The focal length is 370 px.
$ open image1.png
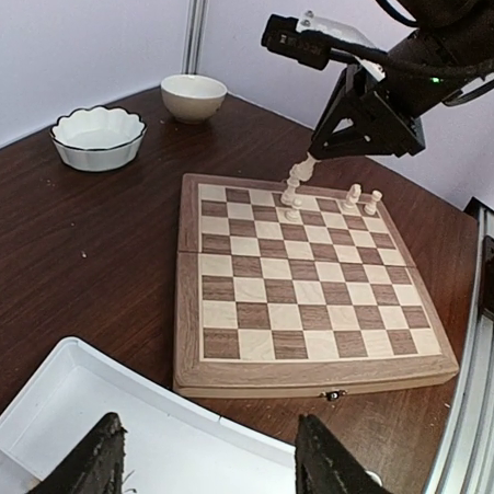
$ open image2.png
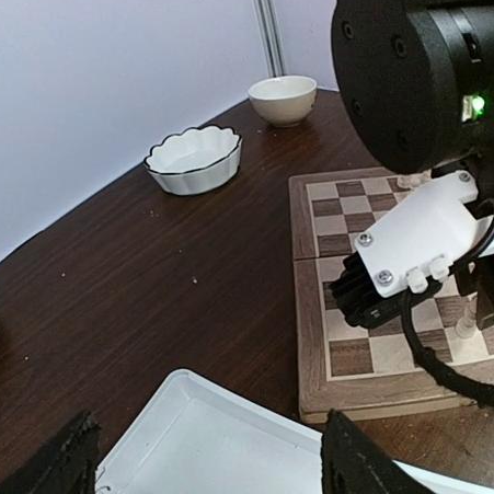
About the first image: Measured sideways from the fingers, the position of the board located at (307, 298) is 9.4cm to the right.
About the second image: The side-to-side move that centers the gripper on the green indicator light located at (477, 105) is 6.4cm to the right.
